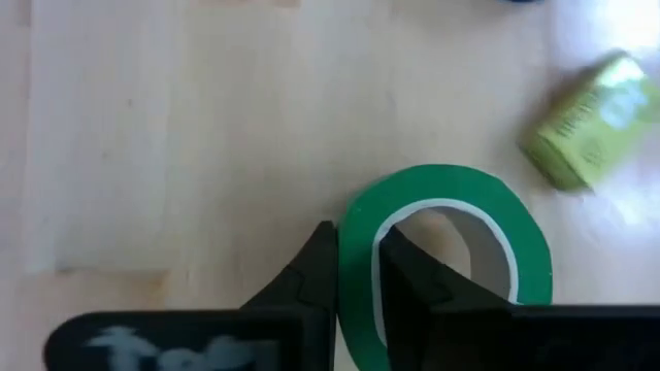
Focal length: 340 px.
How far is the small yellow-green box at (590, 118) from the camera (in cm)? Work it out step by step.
Physical size ≈ 2.9 cm
Endpoints: (569, 97), (626, 154)
Apparent size = √((626 − 569)² + (154 − 97)²) = 81 px
Distance = focal length × physical size ÷ apparent size = 340 × 2.9 ÷ 81 = 12.2 cm
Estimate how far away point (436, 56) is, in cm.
13.1
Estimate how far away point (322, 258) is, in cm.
7.9
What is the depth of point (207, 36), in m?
0.118
